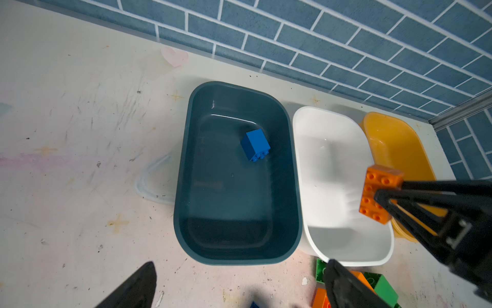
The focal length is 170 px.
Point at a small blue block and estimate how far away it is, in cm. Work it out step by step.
Position in the image: (255, 144)
Edges: (244, 150), (266, 140)
Apparent size = √((266 − 244)² + (150 − 140)²) = 24 px
Actual size ≈ 4.2 cm
Depth = focal length × actual size / apparent size = 170 × 4.2 / 24 = 29.8 cm
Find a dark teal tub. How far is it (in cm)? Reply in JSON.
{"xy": [238, 219], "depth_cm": 27.1}
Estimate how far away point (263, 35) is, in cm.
36.7
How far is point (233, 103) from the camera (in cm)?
30.8
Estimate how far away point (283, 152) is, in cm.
28.8
